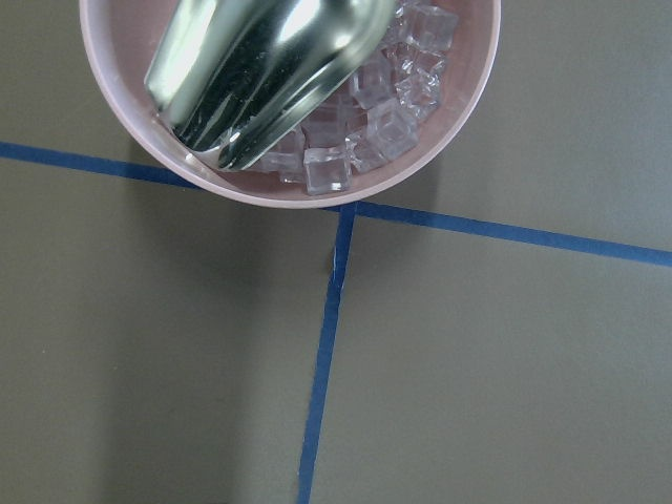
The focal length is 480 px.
I want to know how far the spot at [477, 343] is from the camera. Use inches. No need to be exact.
13

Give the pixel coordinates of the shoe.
Not in the image

How far are the spot at [2, 392] and the spot at [552, 345] from each other in inches? No need to be exact.
14

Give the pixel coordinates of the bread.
Not in frame

